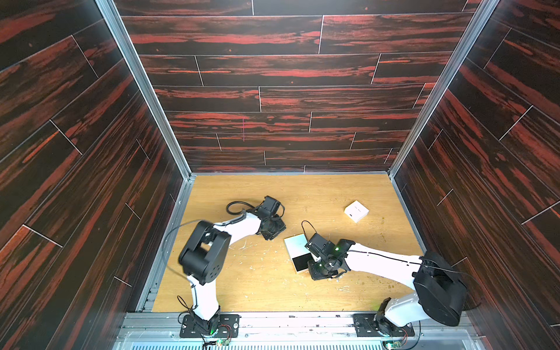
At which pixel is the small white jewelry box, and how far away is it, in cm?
(356, 211), 103.0 cm
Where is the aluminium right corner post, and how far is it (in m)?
(427, 111), 0.931 m
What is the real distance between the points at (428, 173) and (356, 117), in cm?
40.5
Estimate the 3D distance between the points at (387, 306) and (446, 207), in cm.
49.0
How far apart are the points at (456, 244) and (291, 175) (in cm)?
78.4
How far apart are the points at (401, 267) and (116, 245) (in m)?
0.874
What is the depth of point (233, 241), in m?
0.578
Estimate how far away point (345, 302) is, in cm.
81.3
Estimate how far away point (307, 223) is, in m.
0.802
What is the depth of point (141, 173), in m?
0.861
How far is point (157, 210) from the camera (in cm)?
97.6
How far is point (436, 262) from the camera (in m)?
0.454
